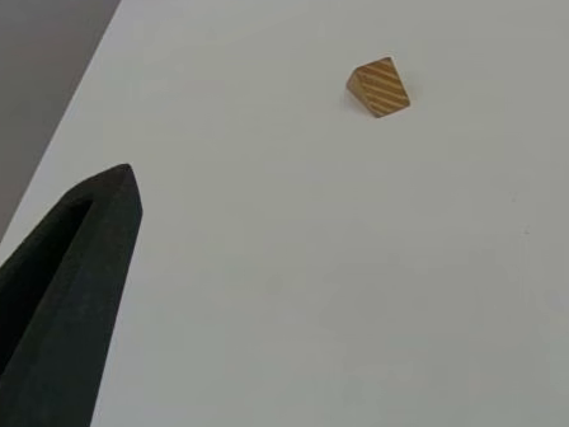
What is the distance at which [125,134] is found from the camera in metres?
0.553

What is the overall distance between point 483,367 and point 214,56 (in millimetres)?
344

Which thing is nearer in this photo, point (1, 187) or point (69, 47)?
point (69, 47)

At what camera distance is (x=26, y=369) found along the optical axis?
3.40 inches

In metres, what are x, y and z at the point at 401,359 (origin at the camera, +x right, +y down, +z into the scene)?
(0.053, 0.065, 0.365)

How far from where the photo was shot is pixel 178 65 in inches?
23.95

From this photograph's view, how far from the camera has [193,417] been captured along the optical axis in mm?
366

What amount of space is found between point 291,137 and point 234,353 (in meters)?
0.168

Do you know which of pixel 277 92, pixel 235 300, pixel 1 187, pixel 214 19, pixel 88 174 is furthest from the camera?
pixel 1 187

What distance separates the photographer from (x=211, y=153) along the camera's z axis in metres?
0.516

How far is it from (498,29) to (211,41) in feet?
0.698

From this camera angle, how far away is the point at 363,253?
1.379 feet

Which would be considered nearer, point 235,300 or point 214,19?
point 235,300

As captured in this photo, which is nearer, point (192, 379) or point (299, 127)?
point (192, 379)

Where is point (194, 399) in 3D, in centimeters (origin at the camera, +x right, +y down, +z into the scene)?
(-3.9, 8.3, 37.3)

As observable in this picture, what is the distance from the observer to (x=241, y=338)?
39.6 cm

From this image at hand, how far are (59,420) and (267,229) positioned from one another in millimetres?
363

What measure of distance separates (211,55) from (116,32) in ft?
0.325

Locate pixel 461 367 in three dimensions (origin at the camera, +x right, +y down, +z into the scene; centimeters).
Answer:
(7.8, 6.8, 35.4)

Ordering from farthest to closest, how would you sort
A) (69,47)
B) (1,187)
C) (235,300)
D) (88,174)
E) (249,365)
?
1. (1,187)
2. (69,47)
3. (88,174)
4. (235,300)
5. (249,365)

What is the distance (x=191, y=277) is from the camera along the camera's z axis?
0.435 m

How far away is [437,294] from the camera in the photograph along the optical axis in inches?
15.34

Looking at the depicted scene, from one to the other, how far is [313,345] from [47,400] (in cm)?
30.1
